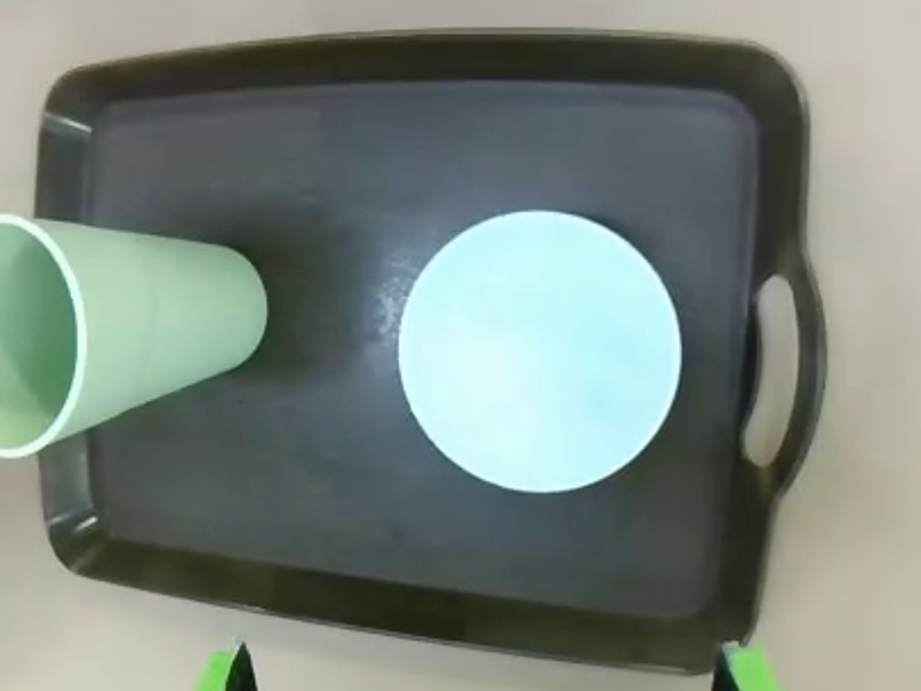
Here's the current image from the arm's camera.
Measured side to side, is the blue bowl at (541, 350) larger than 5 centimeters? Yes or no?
Yes

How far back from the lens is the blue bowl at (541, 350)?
32.8 centimeters

